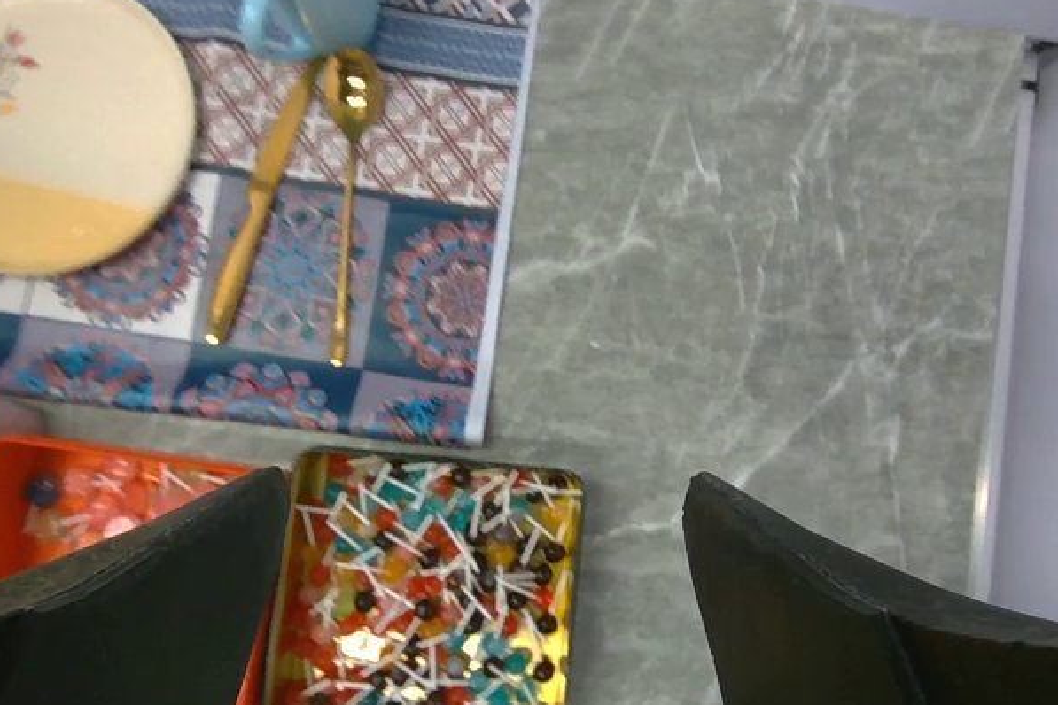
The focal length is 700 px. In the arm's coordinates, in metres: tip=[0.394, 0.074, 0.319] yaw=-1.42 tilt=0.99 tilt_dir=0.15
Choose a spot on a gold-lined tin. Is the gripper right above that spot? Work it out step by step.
Gold-lined tin: at (339, 636)
Where the gripper would land: (503, 485)
Offset right in the image ≈ -0.102 m
Offset up in the image ≈ -0.094 m
Image right, in the arm's axes = (cos(yaw), sin(yaw)) = (cos(-1.42), sin(-1.42)) = (0.150, -0.989)
Image up, in the arm's axes = (-sin(yaw), cos(yaw)) = (0.989, 0.150)
Move = offset right × image right + offset up × image up = -0.102 × (0.150, -0.989) + (-0.094) × (0.989, 0.150) = (-0.108, 0.087) m
Goal = tip + move = (0.394, 0.074) + (-0.108, 0.087) = (0.286, 0.161) m
Length of the move = √((-0.108)² + 0.087²) = 0.139 m
Lined up (within 0.02 m)? 0.139 ≥ 0.02, so no
